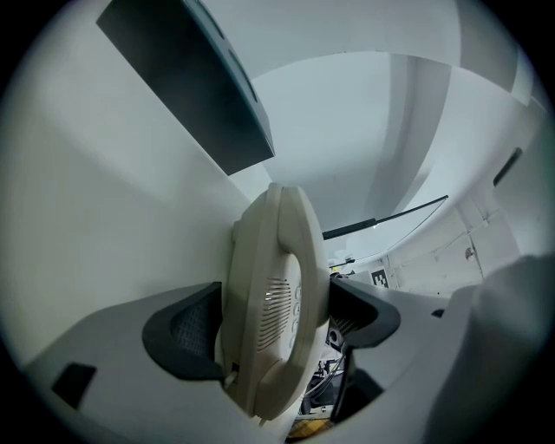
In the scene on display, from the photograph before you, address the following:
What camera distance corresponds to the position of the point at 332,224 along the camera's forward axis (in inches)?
45.77

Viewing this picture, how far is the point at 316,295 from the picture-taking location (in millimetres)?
55

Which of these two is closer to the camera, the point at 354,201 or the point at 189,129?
the point at 189,129

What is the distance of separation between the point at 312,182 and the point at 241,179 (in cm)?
55.2

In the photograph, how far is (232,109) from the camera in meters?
0.095

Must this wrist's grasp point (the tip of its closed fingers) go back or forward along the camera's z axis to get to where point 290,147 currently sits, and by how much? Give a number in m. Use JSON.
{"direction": "forward", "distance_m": 0.398}

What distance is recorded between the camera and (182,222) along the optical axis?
3.95 inches

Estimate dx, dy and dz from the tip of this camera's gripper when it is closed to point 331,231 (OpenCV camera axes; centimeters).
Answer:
(25.2, 0.1, 48.8)

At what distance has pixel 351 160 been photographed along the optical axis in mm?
582

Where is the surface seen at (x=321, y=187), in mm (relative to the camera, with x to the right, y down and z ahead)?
(260, -189, 739)

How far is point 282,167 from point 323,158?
202 millimetres

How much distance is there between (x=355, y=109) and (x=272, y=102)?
1.028 ft

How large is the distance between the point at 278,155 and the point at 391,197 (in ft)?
2.767

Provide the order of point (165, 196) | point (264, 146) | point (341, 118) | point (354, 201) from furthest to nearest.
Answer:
point (354, 201) → point (341, 118) → point (264, 146) → point (165, 196)

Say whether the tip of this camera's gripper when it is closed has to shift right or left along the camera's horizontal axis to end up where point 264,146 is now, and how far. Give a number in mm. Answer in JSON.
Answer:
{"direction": "left", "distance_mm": 22}

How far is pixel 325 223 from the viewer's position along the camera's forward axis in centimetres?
112.8

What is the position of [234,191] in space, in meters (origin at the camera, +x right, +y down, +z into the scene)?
(-0.067, -0.045, 0.197)

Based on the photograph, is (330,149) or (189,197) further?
(330,149)

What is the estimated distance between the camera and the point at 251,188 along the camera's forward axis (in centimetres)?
26.4

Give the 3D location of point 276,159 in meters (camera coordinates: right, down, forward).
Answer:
(-0.004, -0.267, 0.556)

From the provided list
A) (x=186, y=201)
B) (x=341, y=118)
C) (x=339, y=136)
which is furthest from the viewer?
(x=339, y=136)

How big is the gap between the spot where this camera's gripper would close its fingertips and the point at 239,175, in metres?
0.190

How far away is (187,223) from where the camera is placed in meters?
0.105

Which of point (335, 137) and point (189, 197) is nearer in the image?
point (189, 197)

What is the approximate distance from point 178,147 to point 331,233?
62.1 centimetres

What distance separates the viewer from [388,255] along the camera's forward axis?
10.640 feet

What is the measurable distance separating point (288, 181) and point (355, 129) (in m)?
0.400
